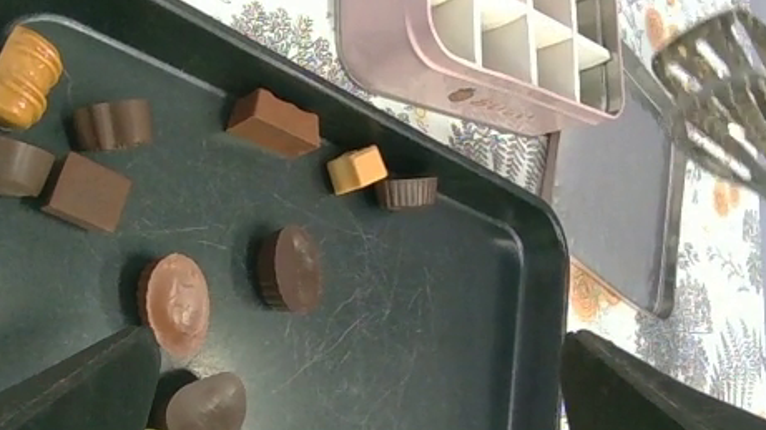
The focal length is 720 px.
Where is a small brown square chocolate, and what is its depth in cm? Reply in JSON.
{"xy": [88, 193], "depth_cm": 23.6}
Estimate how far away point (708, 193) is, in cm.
66.4
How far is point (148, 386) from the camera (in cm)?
14.6
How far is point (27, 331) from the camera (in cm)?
23.6
